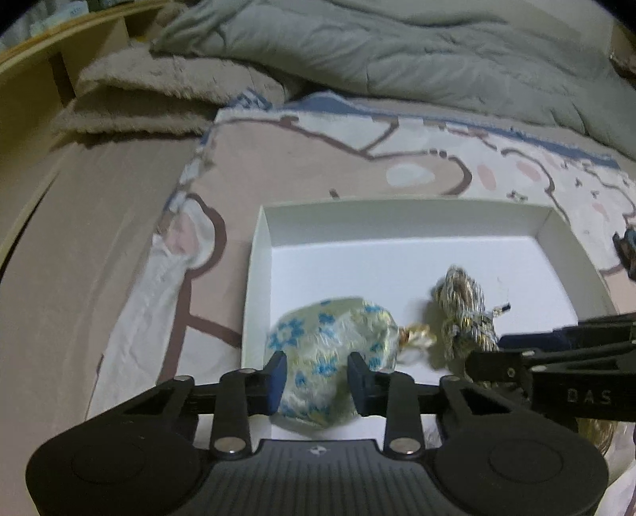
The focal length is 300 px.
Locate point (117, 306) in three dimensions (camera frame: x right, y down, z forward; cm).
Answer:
(-19.4, 1.6, 24.1)

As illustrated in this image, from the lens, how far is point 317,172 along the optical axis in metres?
0.33

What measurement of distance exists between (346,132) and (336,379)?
33.7 cm

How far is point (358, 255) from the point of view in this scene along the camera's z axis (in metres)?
0.26

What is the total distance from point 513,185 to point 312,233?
0.30 metres

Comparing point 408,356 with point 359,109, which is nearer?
point 408,356

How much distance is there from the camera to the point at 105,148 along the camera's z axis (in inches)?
15.93

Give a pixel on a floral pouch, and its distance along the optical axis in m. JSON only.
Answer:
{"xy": [330, 357], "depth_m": 0.177}

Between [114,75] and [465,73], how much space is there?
0.69 m

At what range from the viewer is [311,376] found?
0.17 m

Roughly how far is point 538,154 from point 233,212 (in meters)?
0.51

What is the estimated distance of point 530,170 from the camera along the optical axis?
345 mm

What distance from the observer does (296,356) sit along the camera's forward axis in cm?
18.1

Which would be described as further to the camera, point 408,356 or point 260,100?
point 260,100

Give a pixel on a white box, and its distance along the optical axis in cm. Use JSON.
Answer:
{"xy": [398, 222], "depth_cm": 25.9}

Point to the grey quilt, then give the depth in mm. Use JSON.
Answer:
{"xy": [398, 52], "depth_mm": 448}

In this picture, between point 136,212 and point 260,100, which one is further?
point 260,100

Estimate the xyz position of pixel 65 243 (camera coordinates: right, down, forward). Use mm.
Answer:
(-333, -62, 283)

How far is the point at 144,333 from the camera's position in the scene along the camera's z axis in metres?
0.20

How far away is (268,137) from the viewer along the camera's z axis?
1.128 feet
